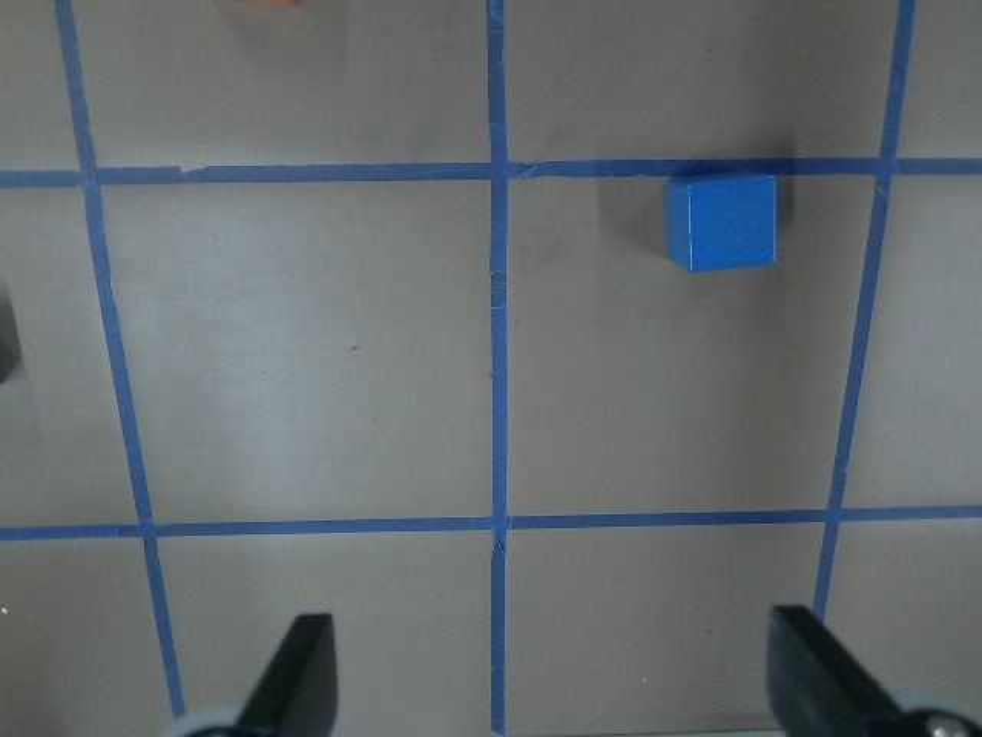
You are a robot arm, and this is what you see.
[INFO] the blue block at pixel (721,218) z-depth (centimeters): 39
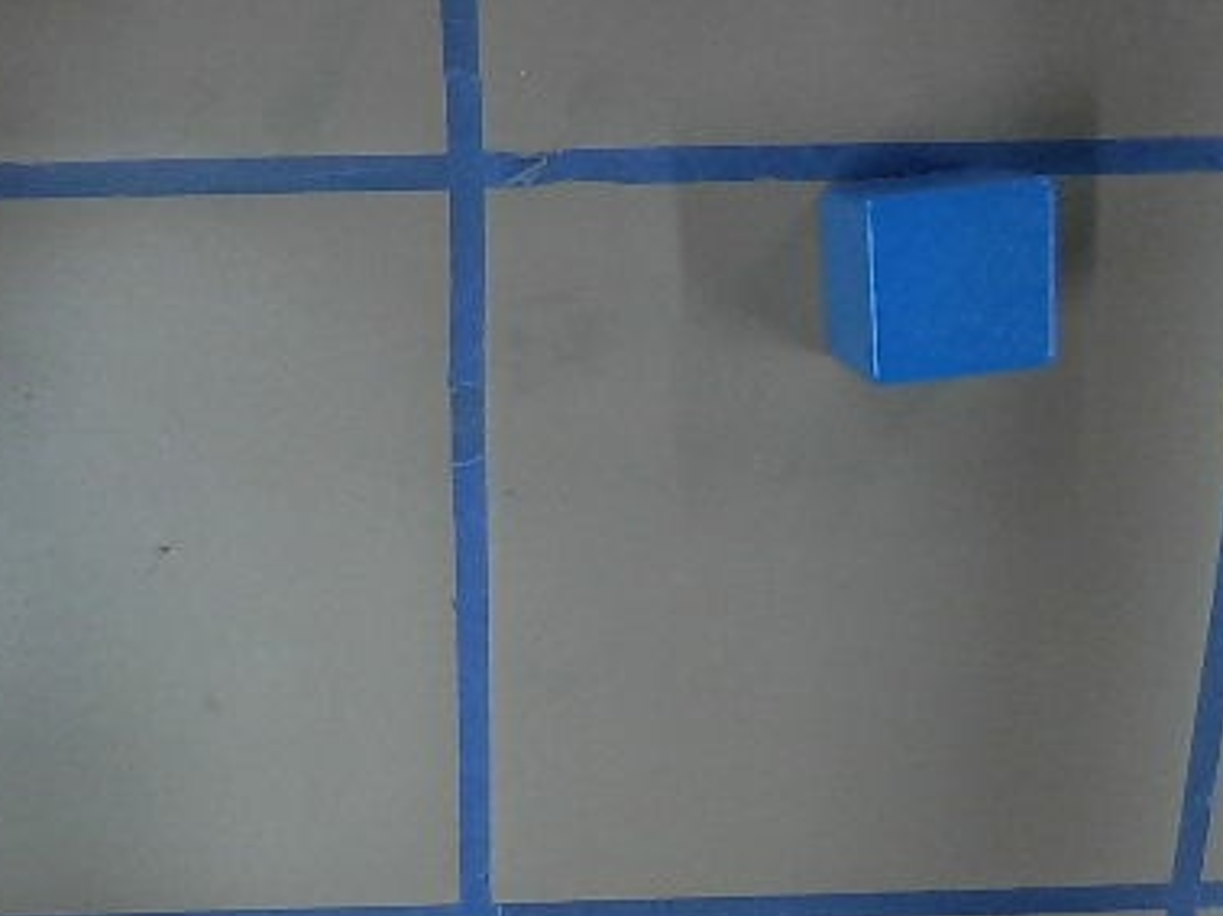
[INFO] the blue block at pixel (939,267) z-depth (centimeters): 39
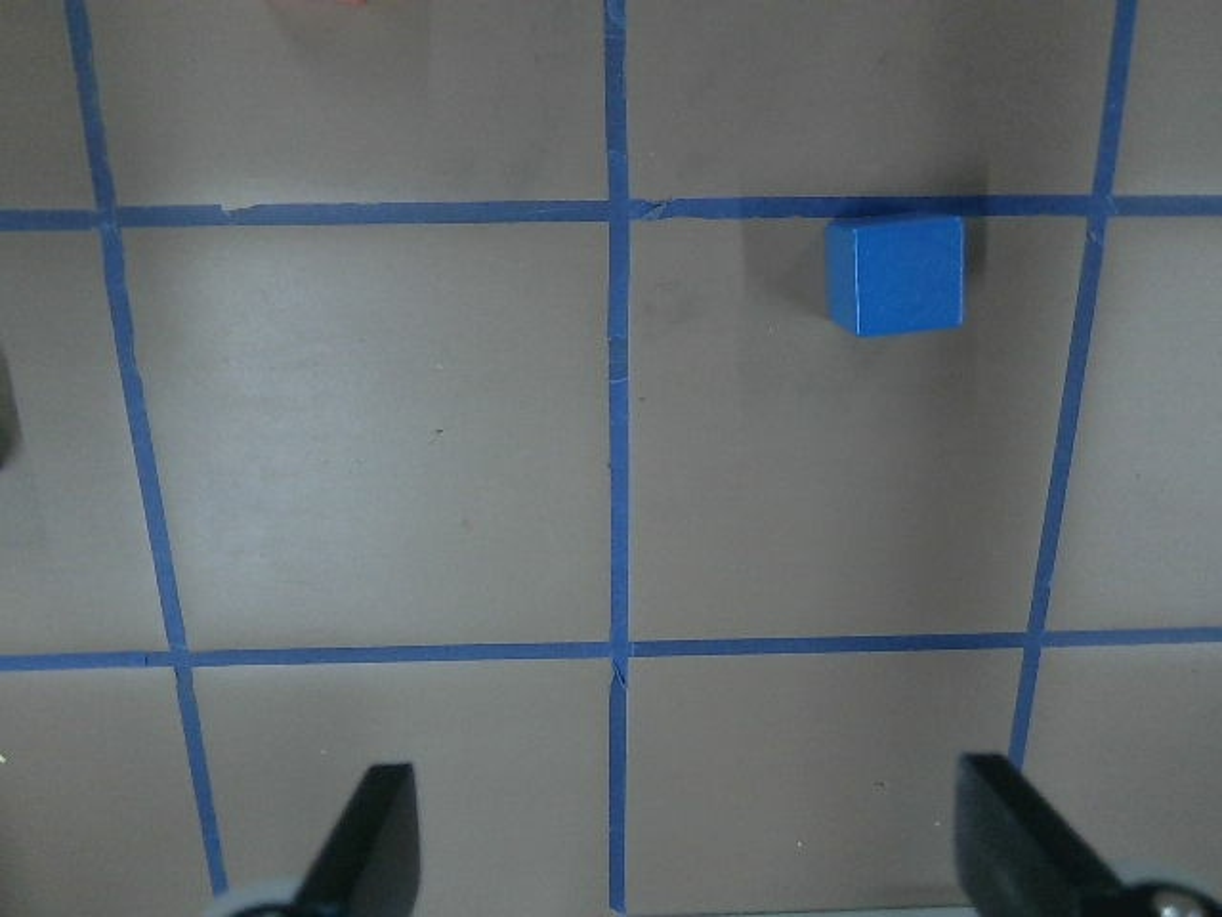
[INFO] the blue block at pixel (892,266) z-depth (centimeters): 39
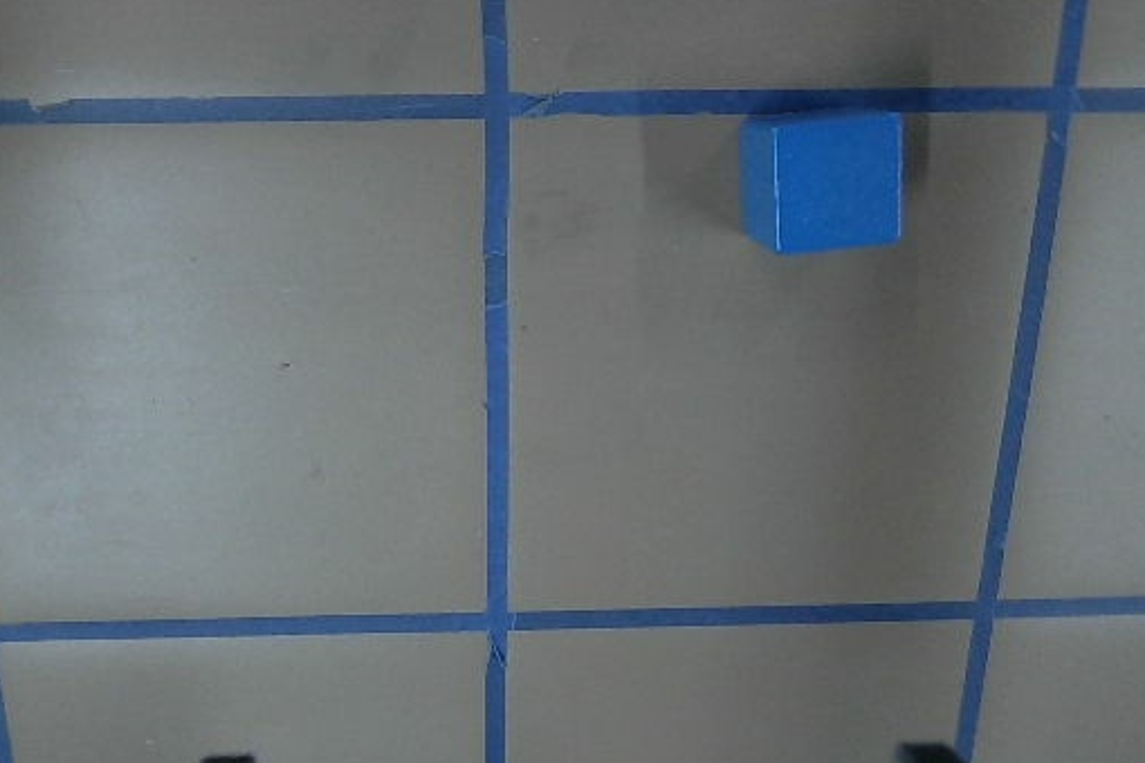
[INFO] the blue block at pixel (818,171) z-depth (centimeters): 39
